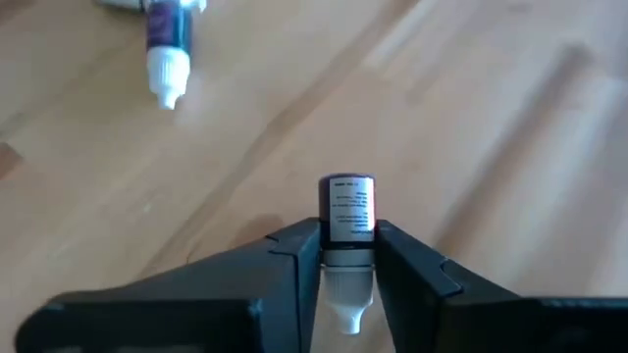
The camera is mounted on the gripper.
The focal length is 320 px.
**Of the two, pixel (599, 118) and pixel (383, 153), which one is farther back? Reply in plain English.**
Pixel (599, 118) lies farther out.

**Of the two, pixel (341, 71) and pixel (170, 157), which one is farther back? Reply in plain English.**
Pixel (341, 71) lies farther out.

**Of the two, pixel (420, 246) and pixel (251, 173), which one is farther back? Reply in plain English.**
Pixel (251, 173) lies farther out.

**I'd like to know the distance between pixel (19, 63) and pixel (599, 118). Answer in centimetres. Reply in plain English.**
They're about 30.9 centimeters apart.

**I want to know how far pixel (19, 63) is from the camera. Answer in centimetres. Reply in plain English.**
14.2 centimeters from the camera.

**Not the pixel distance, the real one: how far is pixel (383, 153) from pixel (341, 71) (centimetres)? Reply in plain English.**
I'd say 4.9 centimeters.

